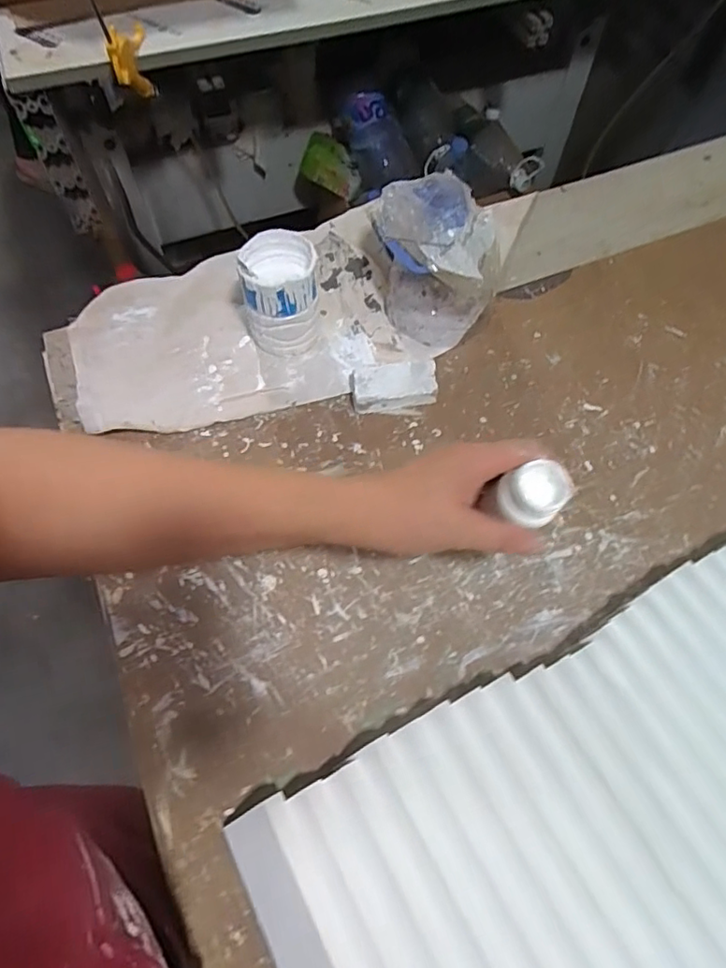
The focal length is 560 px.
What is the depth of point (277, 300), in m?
0.460
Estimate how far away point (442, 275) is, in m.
0.443
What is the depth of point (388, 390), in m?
0.474
